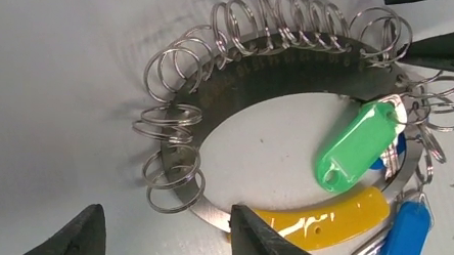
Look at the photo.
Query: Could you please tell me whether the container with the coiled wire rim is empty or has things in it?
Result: It has things in it
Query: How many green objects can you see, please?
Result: One
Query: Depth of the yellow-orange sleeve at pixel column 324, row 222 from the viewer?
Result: 19.3 centimetres
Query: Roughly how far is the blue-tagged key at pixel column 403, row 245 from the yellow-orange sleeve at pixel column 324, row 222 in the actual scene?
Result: 4.8 centimetres
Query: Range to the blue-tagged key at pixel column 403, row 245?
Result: 21.0 centimetres
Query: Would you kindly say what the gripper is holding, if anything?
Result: The gripper does not appear to be holding anything.
